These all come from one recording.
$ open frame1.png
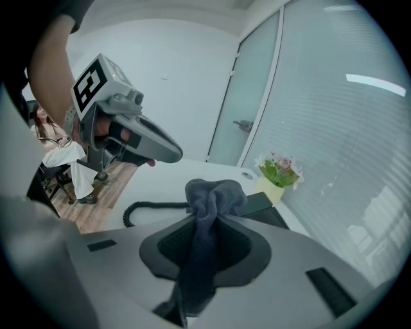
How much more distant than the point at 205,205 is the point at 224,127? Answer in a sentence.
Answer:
Subtracting the depth of the point at 205,205 from that of the point at 224,127 gives 43 inches.
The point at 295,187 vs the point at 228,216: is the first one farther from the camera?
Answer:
Yes.
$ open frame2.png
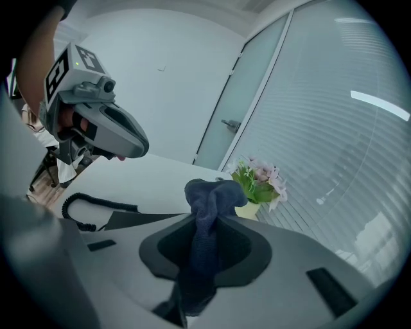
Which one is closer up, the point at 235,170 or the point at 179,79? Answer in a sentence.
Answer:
Measured from the camera, the closer of the point at 235,170 and the point at 179,79 is the point at 235,170.
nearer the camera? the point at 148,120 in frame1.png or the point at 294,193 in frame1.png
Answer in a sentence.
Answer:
Of the point at 148,120 in frame1.png and the point at 294,193 in frame1.png, the camera is closer to the point at 148,120 in frame1.png.
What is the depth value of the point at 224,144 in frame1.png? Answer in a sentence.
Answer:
The range from the camera to the point at 224,144 in frame1.png is 45 inches.
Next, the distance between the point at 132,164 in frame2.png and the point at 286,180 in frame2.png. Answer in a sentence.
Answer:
The Euclidean distance from the point at 132,164 in frame2.png to the point at 286,180 in frame2.png measures 22 inches.
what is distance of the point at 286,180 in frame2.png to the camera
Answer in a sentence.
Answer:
From where the picture was taken, the point at 286,180 in frame2.png is about 11 inches away.
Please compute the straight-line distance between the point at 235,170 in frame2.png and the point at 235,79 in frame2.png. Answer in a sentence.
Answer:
distance from the point at 235,170 in frame2.png to the point at 235,79 in frame2.png is roughly 46 inches
